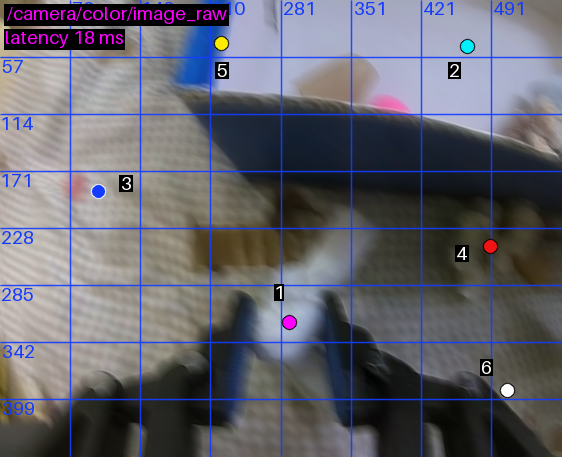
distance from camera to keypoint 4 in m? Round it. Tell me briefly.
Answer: 0.14 m from the camera.
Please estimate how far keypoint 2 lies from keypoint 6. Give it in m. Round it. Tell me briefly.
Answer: approx 0.24 m
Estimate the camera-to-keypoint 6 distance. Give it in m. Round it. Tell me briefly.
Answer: It's roughly 0.12 m from the lens.
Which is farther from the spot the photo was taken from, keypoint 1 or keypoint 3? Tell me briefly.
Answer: Keypoint 3 is farther.
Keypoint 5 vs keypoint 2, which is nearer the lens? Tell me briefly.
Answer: That would be keypoint 5.
